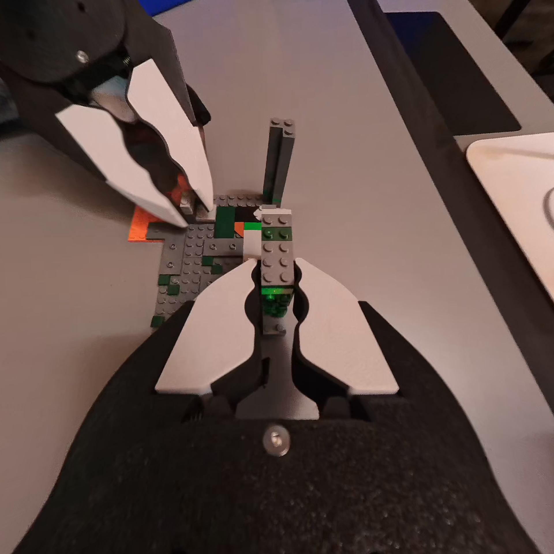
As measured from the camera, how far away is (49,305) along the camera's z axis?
6.90 inches

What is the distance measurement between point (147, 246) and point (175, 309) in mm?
62

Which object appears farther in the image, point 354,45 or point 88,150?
point 354,45

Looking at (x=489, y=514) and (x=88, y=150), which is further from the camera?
(x=88, y=150)

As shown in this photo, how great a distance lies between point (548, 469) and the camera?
151mm

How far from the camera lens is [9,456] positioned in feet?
0.466

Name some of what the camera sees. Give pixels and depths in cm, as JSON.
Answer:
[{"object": "orange plate", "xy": [140, 228], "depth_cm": 20.0}]

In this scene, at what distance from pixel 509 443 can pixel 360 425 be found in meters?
0.188

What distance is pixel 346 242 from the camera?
20.6cm

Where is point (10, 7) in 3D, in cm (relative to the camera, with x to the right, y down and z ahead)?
(-13.6, -13.8, 11.9)

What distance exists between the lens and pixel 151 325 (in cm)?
17.2

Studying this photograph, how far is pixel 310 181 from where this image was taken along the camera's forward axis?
0.228m

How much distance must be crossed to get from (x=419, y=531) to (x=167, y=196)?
192mm

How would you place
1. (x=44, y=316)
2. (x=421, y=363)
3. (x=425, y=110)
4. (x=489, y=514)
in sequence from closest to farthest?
(x=489, y=514)
(x=421, y=363)
(x=44, y=316)
(x=425, y=110)

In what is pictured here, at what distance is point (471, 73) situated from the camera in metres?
0.302

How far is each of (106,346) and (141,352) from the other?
12.6 cm

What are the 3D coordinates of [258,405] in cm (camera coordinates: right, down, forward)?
(-1.3, 8.7, 15.7)

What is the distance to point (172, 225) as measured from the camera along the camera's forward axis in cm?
20.2
